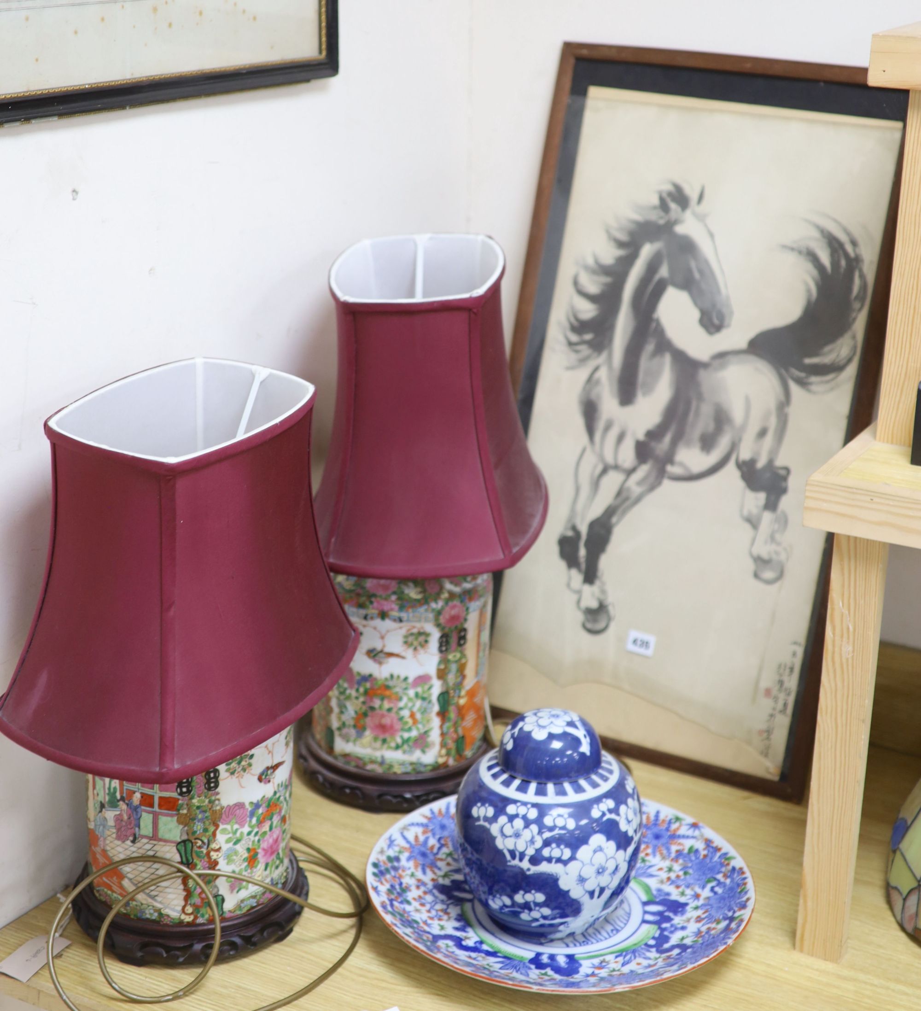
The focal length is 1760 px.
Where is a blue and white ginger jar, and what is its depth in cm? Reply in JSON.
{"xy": [548, 826], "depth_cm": 156.0}
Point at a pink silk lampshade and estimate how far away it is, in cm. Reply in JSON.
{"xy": [423, 415], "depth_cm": 171.6}
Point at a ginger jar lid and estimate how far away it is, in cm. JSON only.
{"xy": [550, 747], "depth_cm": 158.3}
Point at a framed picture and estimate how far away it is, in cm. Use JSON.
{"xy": [691, 397], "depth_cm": 197.3}
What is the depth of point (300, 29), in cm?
180.7
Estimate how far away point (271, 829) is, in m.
1.65
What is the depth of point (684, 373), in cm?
197.7
